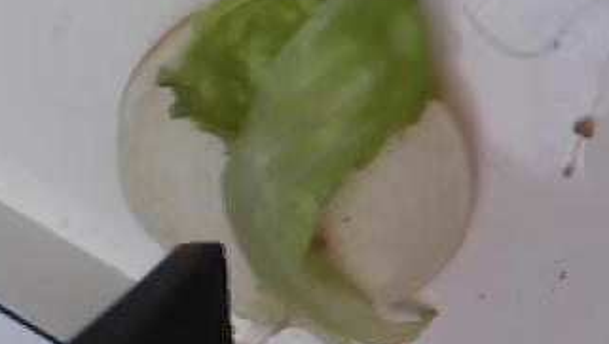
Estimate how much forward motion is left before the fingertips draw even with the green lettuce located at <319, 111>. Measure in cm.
8.9
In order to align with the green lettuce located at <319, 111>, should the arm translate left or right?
left
